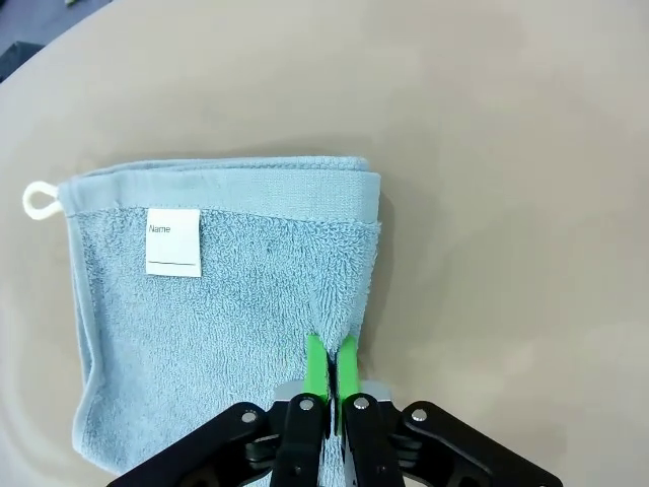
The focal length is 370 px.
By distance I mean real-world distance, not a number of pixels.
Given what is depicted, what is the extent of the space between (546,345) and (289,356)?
119 mm

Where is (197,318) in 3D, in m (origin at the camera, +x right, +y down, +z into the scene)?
(-0.058, 0.030, 0.159)

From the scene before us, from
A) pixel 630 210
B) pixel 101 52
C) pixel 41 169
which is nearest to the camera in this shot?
pixel 630 210

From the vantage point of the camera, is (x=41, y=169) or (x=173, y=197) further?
(x=41, y=169)

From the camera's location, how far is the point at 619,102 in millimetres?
125

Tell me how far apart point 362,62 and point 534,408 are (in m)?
0.186

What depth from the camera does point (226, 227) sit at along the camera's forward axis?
14.9 centimetres

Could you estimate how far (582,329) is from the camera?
14.2 centimetres

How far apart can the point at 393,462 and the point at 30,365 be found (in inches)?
12.87

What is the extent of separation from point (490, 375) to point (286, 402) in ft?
0.344

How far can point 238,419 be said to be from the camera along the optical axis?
0.093 meters

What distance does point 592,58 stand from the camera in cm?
12.5

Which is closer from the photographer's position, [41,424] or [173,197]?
[173,197]

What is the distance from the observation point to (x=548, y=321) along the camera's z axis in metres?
0.146

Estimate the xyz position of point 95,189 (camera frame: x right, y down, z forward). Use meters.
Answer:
(-0.115, -0.031, 0.158)

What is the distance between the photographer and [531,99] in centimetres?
13.7

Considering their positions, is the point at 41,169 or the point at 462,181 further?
the point at 41,169

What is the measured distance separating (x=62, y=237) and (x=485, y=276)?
10.14 inches

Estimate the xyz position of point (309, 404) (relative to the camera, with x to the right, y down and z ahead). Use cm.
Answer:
(-0.4, 4.3, 9.8)

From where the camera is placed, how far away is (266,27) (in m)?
0.160

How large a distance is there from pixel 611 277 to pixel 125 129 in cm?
27.0

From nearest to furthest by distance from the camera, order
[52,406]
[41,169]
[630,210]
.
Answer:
[630,210]
[41,169]
[52,406]

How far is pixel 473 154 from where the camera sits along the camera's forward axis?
14.6cm
